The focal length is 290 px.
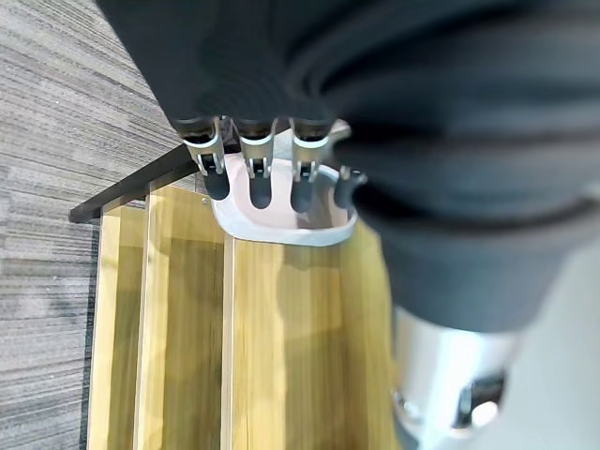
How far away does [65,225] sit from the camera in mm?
521

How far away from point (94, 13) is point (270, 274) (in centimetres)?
68.4

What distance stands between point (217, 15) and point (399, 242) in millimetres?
55

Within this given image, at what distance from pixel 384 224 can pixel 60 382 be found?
0.67 meters

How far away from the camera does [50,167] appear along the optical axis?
20.12 inches

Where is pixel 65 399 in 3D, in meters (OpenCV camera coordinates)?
(-0.420, 0.272, 0.503)

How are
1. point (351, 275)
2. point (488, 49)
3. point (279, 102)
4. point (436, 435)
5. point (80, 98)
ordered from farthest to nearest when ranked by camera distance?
point (80, 98), point (351, 275), point (436, 435), point (279, 102), point (488, 49)

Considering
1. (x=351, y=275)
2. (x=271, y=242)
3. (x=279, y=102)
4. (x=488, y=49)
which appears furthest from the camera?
(x=351, y=275)

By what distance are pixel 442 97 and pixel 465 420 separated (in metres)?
0.09

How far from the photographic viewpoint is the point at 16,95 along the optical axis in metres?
0.48

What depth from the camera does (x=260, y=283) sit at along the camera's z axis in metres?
0.29

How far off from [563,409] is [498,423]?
6.5 centimetres

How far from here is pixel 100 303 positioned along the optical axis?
483 mm

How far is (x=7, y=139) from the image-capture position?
0.47 m

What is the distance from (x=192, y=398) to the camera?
0.41m

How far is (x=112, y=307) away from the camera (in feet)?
1.61

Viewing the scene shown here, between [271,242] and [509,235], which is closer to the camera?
[509,235]

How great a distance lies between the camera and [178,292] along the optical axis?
1.309 ft

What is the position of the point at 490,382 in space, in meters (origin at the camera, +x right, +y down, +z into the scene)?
(0.050, 0.037, 0.078)

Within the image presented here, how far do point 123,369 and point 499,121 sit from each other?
613 mm

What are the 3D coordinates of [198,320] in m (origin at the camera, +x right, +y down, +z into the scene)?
(-0.155, 0.110, 0.419)

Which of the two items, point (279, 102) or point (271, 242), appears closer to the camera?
point (279, 102)

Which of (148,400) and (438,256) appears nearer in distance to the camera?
(438,256)
